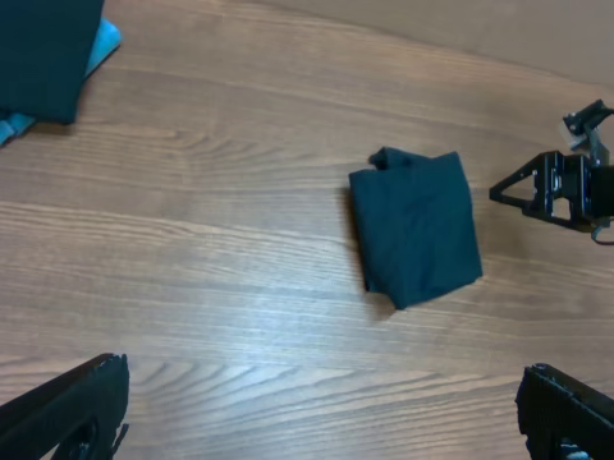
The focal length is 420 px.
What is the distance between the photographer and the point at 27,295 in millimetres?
443

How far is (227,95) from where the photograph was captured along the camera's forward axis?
577mm

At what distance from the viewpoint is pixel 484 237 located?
592 mm

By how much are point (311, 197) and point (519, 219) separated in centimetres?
32.6

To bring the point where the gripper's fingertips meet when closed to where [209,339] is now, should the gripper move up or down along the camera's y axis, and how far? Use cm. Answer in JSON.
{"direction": "down", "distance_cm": 8.7}

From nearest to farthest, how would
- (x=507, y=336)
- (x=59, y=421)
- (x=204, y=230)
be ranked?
(x=59, y=421), (x=204, y=230), (x=507, y=336)

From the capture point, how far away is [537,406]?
0.281ft

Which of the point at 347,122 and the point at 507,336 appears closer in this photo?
the point at 507,336

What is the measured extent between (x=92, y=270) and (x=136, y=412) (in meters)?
0.158

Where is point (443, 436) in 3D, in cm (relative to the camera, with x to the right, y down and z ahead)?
(16.3, 24.6, 48.5)

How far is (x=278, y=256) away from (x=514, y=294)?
0.338 m

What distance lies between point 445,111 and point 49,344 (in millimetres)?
615

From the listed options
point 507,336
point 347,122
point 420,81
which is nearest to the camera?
point 507,336

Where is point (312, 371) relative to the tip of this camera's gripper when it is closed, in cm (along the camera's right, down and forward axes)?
(0.3, 12.9, 38.3)

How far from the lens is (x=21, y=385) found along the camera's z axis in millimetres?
415

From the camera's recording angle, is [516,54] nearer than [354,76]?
No

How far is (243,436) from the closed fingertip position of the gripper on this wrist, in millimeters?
398

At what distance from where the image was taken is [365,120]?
615 millimetres

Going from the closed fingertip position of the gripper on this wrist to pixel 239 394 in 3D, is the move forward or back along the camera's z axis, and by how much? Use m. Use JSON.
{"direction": "forward", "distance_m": 0.359}

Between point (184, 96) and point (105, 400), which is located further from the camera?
point (184, 96)

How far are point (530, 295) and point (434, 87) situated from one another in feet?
1.171

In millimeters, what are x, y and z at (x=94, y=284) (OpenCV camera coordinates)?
(-231, 59, 460)

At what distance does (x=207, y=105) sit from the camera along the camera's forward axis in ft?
1.855

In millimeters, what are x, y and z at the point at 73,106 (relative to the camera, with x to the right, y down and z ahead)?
(-261, -139, 476)

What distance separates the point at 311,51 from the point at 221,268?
0.365m

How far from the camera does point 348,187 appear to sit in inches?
22.44

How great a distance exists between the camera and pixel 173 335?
0.460 m
